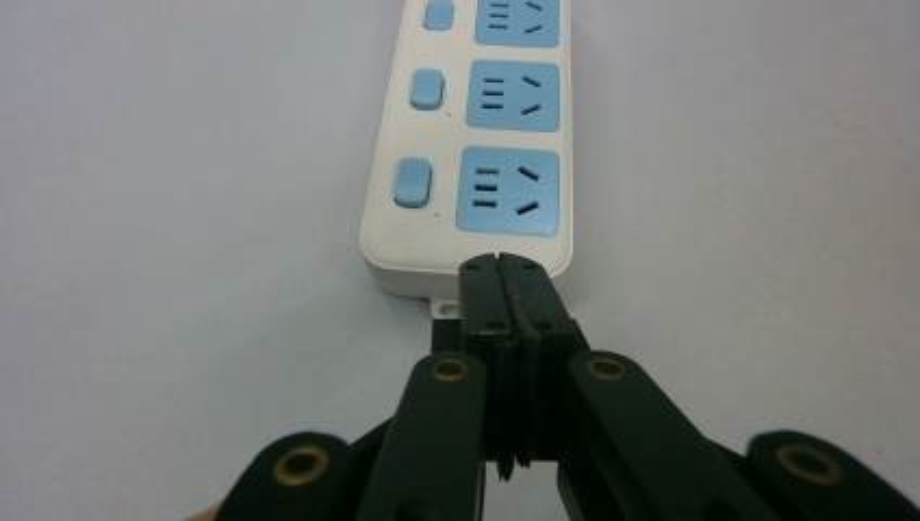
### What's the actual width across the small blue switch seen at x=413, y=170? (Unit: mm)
12 millimeters

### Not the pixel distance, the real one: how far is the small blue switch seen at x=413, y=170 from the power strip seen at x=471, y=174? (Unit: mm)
21 millimeters

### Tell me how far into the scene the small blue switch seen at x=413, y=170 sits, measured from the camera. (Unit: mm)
165 millimeters

